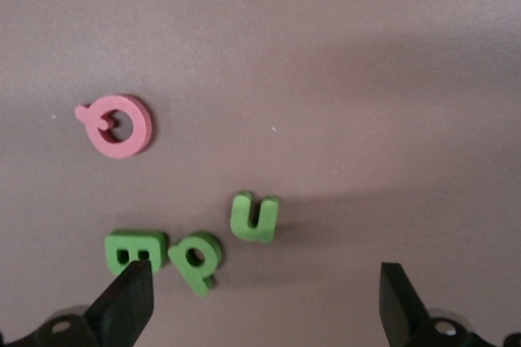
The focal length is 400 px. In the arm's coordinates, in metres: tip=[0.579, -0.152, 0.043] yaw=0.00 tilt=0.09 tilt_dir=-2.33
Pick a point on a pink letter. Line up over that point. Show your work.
Pink letter: at (118, 127)
Going straight down, the gripper lands at: (277, 236)
Gap right in the image ≈ -0.084 m
Gap up in the image ≈ 0.060 m
Image right, in the arm's axes = (cos(yaw), sin(yaw)) = (cos(0.00), sin(0.00)) = (1.000, 0.000)
Image up, in the arm's axes = (-sin(yaw), cos(yaw)) = (0.000, 1.000)
Move = gap right × image right + gap up × image up = -0.084 × (1.000, 0.000) + 0.060 × (0.000, 1.000) = (-0.084, 0.060) m
Target = tip + move = (0.579, -0.152) + (-0.084, 0.060) = (0.495, -0.092) m
Distance to move = √((-0.084)² + 0.060²) = 0.103 m
Lined up to begin with (within 0.02 m)? 0.103 ≥ 0.02, so no
